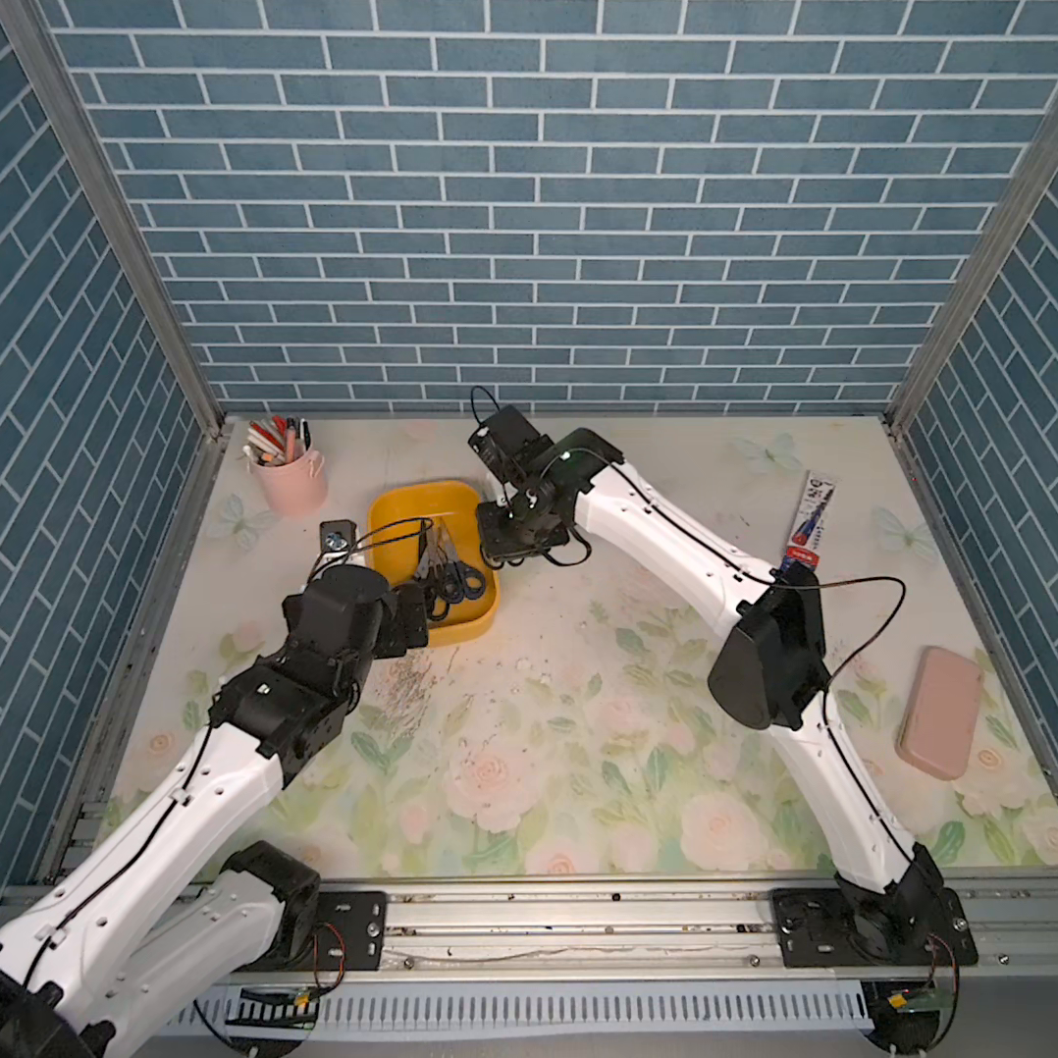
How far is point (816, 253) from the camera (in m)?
1.03
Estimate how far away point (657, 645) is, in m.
0.97
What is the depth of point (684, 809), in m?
0.84
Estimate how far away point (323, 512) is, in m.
1.11
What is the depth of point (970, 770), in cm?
85.4
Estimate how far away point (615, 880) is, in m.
0.80
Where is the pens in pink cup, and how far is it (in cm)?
(278, 441), 106.4 cm
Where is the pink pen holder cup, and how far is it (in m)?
(297, 488), 1.071 m
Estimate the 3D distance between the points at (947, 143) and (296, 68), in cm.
80.6
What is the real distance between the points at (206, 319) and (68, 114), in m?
0.32
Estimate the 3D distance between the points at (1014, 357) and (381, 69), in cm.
90.8
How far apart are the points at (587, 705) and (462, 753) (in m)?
0.17
